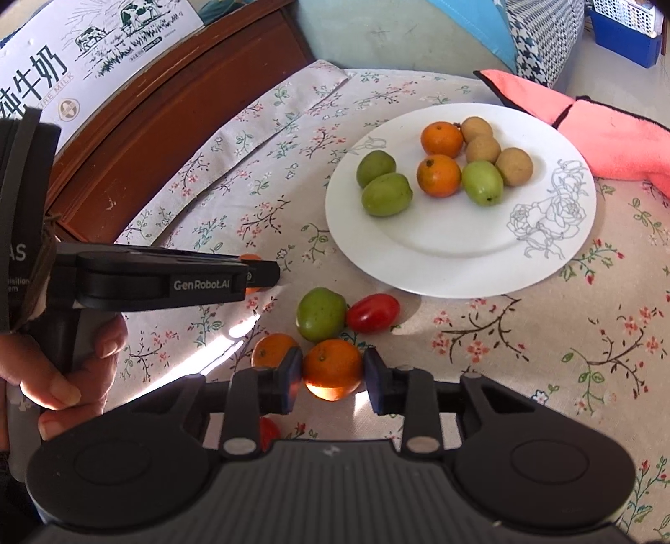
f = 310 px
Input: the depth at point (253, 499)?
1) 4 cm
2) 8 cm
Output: 1) 4 cm
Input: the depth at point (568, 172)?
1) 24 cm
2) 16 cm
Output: 2) 16 cm
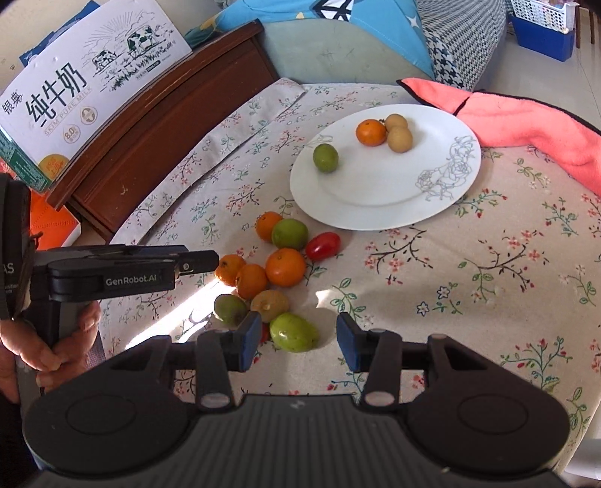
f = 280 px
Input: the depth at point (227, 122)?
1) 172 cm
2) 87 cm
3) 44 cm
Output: 3) 44 cm
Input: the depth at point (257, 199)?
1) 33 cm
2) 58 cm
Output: 1) 33 cm
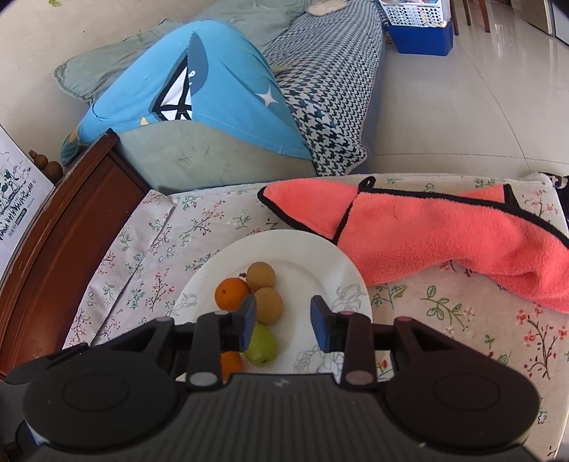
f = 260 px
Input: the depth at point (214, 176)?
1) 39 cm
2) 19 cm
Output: 1) 39 cm
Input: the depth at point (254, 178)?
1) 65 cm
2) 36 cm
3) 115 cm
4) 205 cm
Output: 2) 36 cm
